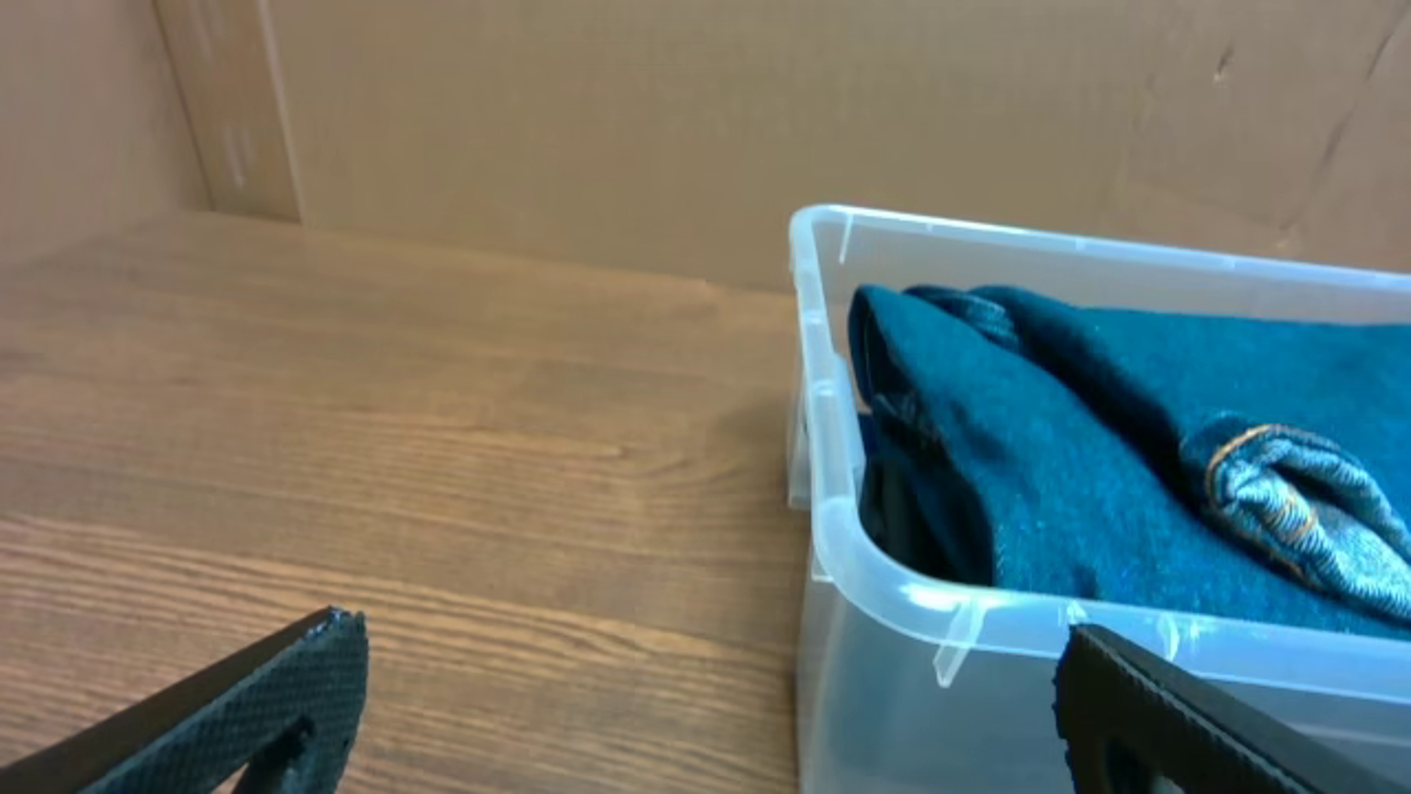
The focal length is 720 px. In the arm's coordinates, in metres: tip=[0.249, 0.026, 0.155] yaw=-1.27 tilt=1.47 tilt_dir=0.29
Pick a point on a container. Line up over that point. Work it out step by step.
Container: pixel (929, 651)
Going straight down, the gripper lands: below the picture
Offset right in the picture ≈ 0.057 m
Offset up in the picture ≈ 0.044 m
Picture right, in the arm's axes = (cos(yaw), sin(yaw)) = (cos(-1.27), sin(-1.27)) = (0.296, -0.955)
Picture up, in the arm's axes = (-sin(yaw), cos(yaw)) = (0.955, 0.296)
Move = offset right * picture right + offset up * picture up = 0.057 * (0.296, -0.955) + 0.044 * (0.955, 0.296) = (0.059, -0.041) m
Goal = tip + move = (0.249, 0.026) + (0.059, -0.041) = (0.308, -0.015) m
Distance to move = sqrt(0.059^2 + (-0.041)^2) = 0.072 m
Lined up before moving (within 0.02 m)? 0.072 >= 0.02, so no
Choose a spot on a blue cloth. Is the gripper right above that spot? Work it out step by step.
Blue cloth: pixel (1125, 444)
Going straight down, the gripper lands: below the picture
Offset right in the picture ≈ 0.125 m
Offset up in the picture ≈ 0.106 m
Picture right, in the arm's axes = (cos(yaw), sin(yaw)) = (cos(-1.27), sin(-1.27)) = (0.296, -0.955)
Picture up, in the arm's axes = (-sin(yaw), cos(yaw)) = (0.955, 0.296)
Move = offset right * picture right + offset up * picture up = 0.125 * (0.296, -0.955) + 0.106 * (0.955, 0.296) = (0.138, -0.088) m
Goal = tip + move = (0.249, 0.026) + (0.138, -0.088) = (0.387, -0.062) m
Distance to move = sqrt(0.138^2 + (-0.088)^2) = 0.164 m
Lined up (within 0.02 m)? 0.164 >= 0.02, so no
